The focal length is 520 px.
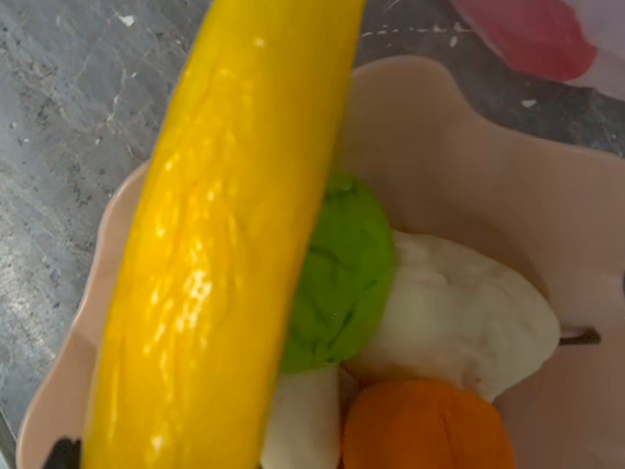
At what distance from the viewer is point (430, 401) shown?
195mm

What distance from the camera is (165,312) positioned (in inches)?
3.00

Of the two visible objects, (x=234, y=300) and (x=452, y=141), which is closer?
(x=234, y=300)

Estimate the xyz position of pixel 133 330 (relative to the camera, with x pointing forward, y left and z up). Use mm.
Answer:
(77, 28, -14)

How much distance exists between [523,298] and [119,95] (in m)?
0.177

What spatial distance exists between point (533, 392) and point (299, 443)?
12.6cm

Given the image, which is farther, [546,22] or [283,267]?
[546,22]

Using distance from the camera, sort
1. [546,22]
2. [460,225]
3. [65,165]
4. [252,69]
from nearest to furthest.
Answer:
[252,69] → [546,22] → [65,165] → [460,225]

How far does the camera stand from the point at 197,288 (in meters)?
0.076

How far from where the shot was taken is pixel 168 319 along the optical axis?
76 millimetres

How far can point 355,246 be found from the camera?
0.542 ft

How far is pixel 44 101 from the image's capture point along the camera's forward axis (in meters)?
0.198

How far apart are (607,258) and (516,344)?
0.051m

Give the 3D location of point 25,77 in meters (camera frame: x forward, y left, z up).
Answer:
(0.193, 0.121, 0.062)

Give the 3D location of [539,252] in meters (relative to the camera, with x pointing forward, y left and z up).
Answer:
(0.251, -0.086, -0.004)

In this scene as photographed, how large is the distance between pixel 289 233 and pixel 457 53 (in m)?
0.208

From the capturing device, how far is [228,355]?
0.257ft

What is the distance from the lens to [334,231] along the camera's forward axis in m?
0.162

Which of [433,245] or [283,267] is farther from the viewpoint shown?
[433,245]

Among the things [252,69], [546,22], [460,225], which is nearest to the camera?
[252,69]

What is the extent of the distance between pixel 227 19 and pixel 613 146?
27.2 cm

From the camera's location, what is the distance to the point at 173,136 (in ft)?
0.259
